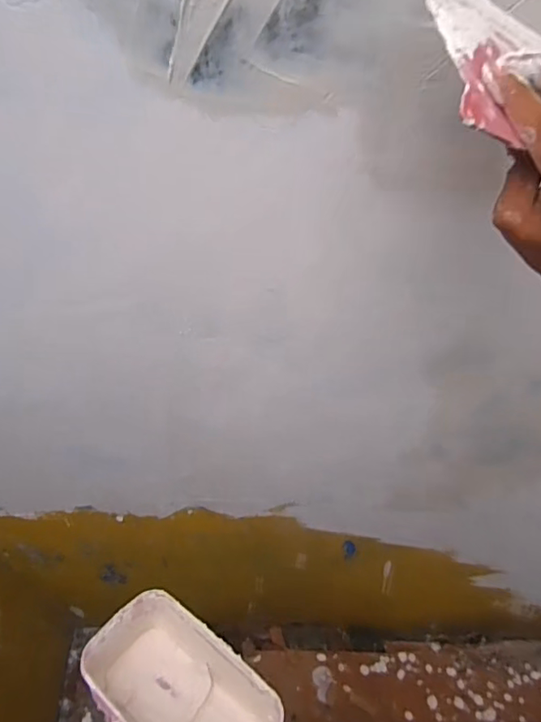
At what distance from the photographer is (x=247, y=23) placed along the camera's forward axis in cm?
36.3

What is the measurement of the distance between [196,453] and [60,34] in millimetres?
585

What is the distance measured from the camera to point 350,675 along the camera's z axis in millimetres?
1384

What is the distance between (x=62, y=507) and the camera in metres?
0.925

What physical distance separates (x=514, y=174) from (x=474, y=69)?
0.218 ft

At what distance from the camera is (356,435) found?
2.543 feet

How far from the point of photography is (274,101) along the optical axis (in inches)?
15.85

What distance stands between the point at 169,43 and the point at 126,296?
267 millimetres

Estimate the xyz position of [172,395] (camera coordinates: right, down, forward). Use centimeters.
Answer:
(-13.4, 4.7, 71.7)

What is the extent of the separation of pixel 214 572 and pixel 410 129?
107.6 centimetres

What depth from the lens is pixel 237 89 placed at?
397 millimetres

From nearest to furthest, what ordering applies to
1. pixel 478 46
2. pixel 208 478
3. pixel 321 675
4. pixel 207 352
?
pixel 478 46 < pixel 207 352 < pixel 208 478 < pixel 321 675

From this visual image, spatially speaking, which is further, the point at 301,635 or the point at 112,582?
the point at 301,635

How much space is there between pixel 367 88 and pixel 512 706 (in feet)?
5.299

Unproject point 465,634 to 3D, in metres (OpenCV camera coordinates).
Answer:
(0.537, 0.759, 1.501)

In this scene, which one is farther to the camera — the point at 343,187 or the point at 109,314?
the point at 109,314

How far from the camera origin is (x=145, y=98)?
0.403 meters

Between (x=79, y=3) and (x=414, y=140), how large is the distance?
0.837 ft

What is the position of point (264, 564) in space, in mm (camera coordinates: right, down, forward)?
(-17, 479, 1253)

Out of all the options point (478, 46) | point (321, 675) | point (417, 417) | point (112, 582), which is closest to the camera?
point (478, 46)

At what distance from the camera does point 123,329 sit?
1.993 ft

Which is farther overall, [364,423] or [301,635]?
[301,635]

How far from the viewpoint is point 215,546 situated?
121.6 cm
